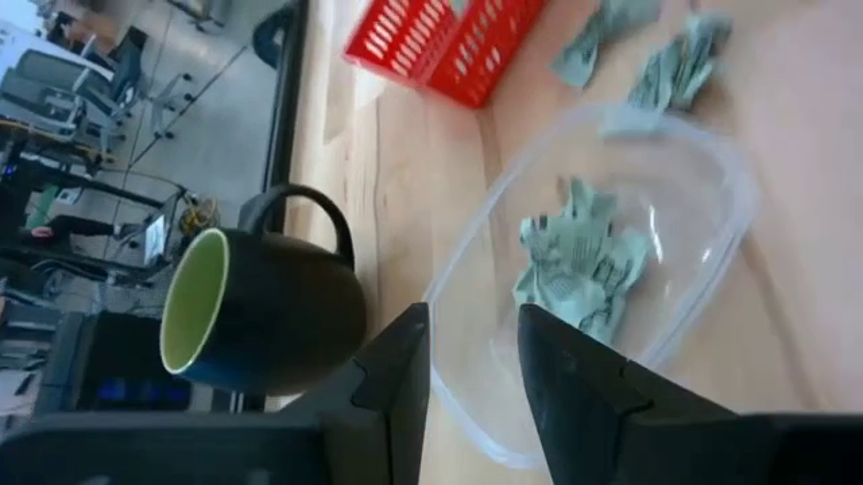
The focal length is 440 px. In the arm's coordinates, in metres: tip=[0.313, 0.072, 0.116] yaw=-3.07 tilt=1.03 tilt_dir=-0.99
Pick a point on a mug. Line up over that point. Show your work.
Mug: pixel (264, 305)
Where the gripper would land: (629, 387)
Error right in the image: about -0.154 m
Error up in the image: about 0.049 m
Image right, in the arm's axes = (cos(yaw), sin(yaw)) = (cos(-3.07), sin(-3.07)) = (-0.997, -0.072)
Image up, in the arm's axes = (-sin(yaw), cos(yaw)) = (0.072, -0.997)
Move = error right * image right + error up * image up = -0.154 * (-0.997, -0.072) + 0.049 * (0.072, -0.997) = (0.157, -0.038) m
Goal = tip + move = (0.313, 0.072) + (0.157, -0.038) = (0.470, 0.034) m
Length of the move = sqrt(0.157^2 + (-0.038)^2) = 0.162 m
Lined up before the move (within 0.02 m)? 0.162 >= 0.02, so no
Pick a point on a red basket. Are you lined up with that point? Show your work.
Red basket: pixel (409, 33)
Where the gripper would land: (629, 387)
Error right in the image: about -0.093 m
Error up in the image: about 0.267 m
Image right, in the arm's axes = (cos(yaw), sin(yaw)) = (cos(-3.07), sin(-3.07)) = (-0.997, -0.072)
Image up, in the arm's axes = (-sin(yaw), cos(yaw)) = (0.072, -0.997)
Move = error right * image right + error up * image up = -0.093 * (-0.997, -0.072) + 0.267 * (0.072, -0.997) = (0.112, -0.260) m
Goal = tip + move = (0.313, 0.072) + (0.112, -0.260) = (0.425, -0.188) m
Length of the move = sqrt(0.112^2 + (-0.260)^2) = 0.283 m
Lined up (within 0.02 m)? 0.283 >= 0.02, so no
